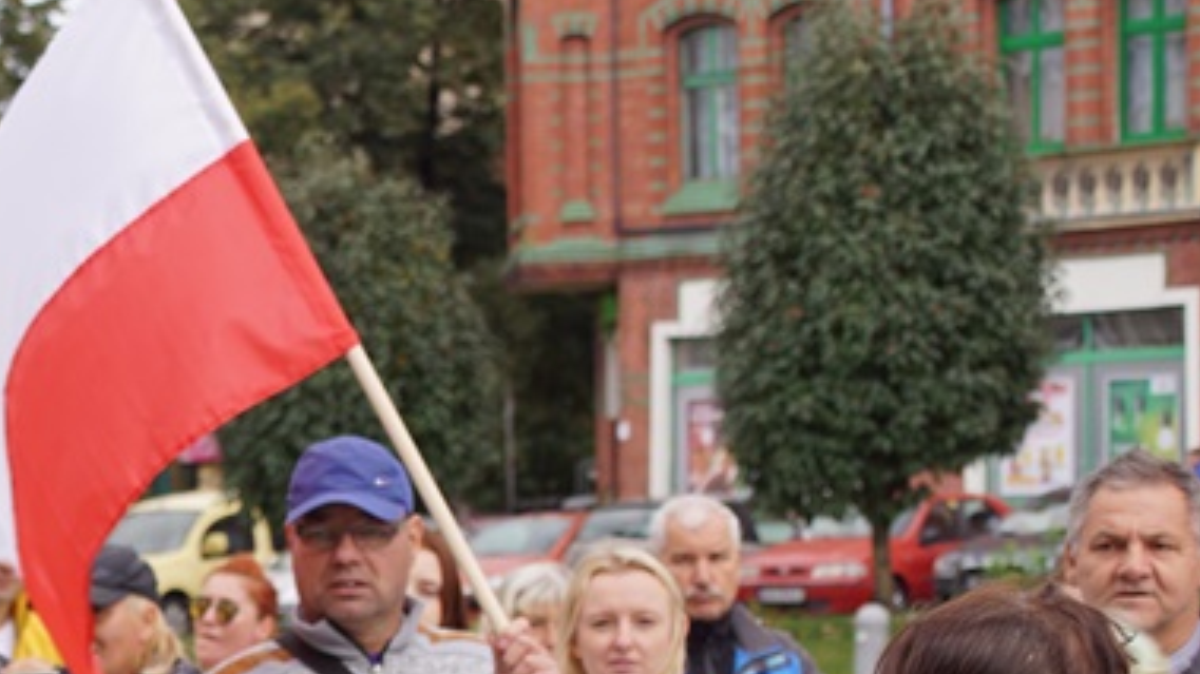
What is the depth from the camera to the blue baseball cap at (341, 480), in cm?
829.6
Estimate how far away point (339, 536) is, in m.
8.277
